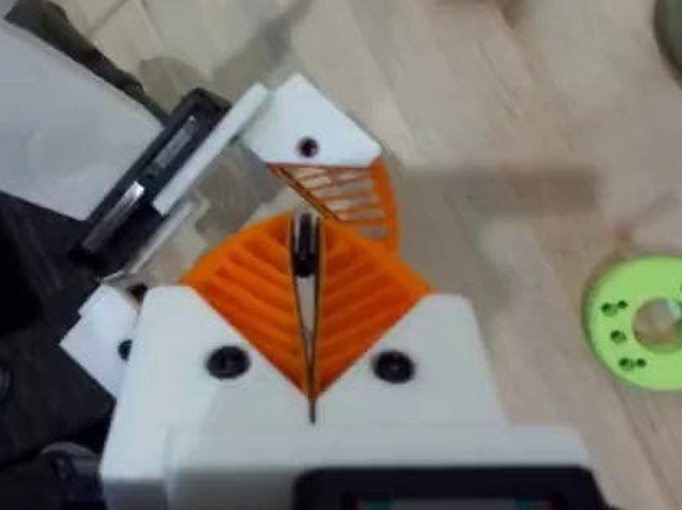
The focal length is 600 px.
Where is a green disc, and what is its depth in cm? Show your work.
Position in the image: (671, 364)
Endpoints: (660, 257), (660, 389)
Size in the image = 389 - 257 = 132 px
True size ≈ 8.7 cm
Depth = focal length · true size / size in the image = 600 · 8.7 / 132 = 39.5 cm
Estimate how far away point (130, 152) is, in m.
0.258
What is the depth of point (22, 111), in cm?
21.4
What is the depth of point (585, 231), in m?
0.416
